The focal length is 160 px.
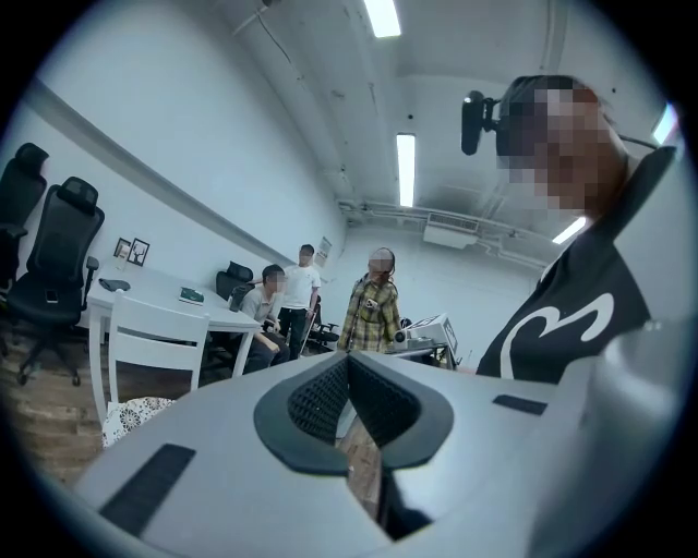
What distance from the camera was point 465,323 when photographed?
2.81m

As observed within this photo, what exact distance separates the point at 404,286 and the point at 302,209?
2.37 metres

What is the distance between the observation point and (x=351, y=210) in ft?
10.86

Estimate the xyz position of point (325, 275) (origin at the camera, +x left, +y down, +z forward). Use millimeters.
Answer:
(472, -40, 3381)

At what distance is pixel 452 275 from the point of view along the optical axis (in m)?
3.05

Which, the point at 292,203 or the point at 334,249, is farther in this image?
the point at 334,249

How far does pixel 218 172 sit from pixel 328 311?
3006 mm

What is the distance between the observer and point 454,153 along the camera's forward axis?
1.56 meters

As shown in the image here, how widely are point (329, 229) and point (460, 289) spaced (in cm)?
291.1

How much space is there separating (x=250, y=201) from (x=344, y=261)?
7.771 ft

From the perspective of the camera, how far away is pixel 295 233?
7.733 feet

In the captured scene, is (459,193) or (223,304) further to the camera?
(459,193)

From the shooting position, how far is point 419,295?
313.7cm

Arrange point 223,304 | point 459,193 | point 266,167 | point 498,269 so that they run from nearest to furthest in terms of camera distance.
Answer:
point 223,304, point 266,167, point 459,193, point 498,269

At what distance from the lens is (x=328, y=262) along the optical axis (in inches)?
132.87

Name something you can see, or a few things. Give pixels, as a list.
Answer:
- cushion (131, 414)

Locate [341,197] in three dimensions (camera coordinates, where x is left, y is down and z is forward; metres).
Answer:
(0.125, -1.566, 3.049)

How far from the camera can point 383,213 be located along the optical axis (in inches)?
119.82
